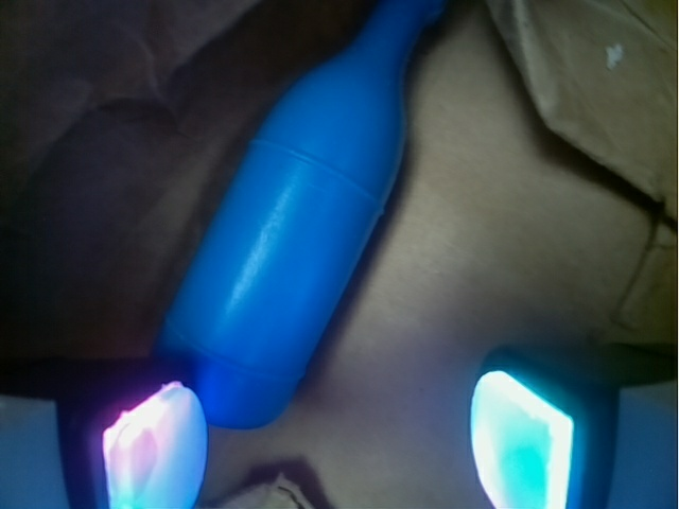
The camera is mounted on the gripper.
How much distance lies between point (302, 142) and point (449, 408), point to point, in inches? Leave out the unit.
2.6
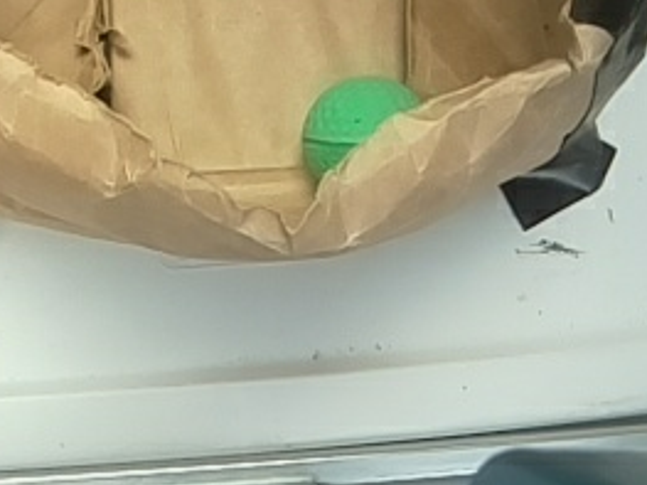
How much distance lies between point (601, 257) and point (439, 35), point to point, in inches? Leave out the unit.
3.9
